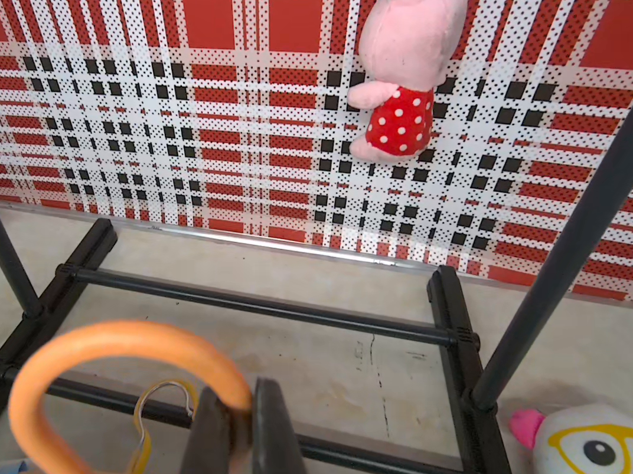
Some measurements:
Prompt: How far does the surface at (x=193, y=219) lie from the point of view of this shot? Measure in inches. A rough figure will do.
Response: 29 inches.

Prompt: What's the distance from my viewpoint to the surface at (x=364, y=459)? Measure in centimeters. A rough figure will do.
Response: 44 centimeters.

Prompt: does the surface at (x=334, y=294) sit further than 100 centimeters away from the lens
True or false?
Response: False.

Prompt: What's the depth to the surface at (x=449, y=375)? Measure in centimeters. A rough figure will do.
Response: 55 centimeters.

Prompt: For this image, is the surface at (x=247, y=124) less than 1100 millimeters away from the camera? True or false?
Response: True.

